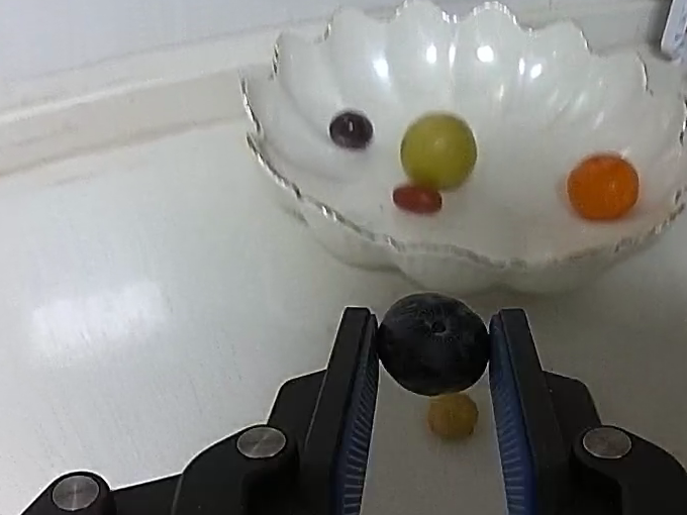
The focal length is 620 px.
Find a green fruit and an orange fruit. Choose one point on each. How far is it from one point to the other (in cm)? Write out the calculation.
Green fruit: pixel (437, 149), depth ≈ 37.9 cm
Orange fruit: pixel (604, 188), depth ≈ 36.5 cm
Gap across the image ≈ 10.3 cm
Depth gap = 37.9 - 36.5 = 1.4 cm
Straight-line distance = √(gap across the image² + depth gap²) = √(10.3² + 1.4²) = 10.4 cm
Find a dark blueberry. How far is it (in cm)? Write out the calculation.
Pixel: (432, 346)
Edge pixels: (433, 293), (433, 396)
Size in the image = 396 - 293 = 103 px
Actual size ≈ 2.0 cm
Depth = focal length × actual size / size in the image = 620 × 2.0 / 103 = 12.0 cm
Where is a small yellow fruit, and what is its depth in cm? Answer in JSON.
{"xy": [453, 417], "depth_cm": 26.0}
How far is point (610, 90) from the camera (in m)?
0.443
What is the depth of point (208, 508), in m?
0.064
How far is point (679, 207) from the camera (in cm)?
30.1
